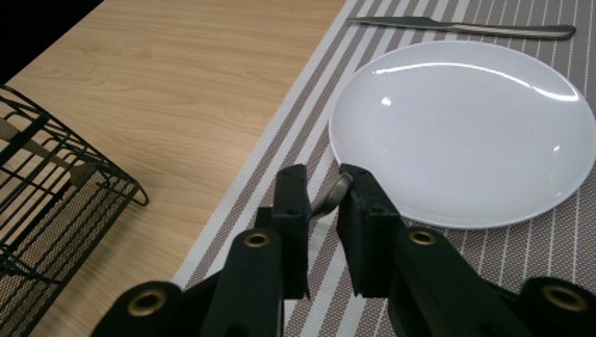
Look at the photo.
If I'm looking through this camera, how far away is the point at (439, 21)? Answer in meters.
I'd estimate 0.346 m.
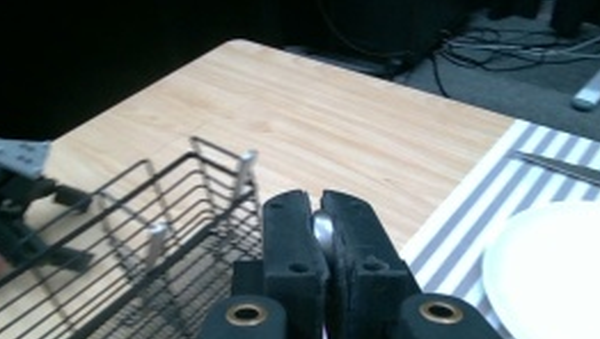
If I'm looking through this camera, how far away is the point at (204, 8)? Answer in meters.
I'd estimate 1.762 m.
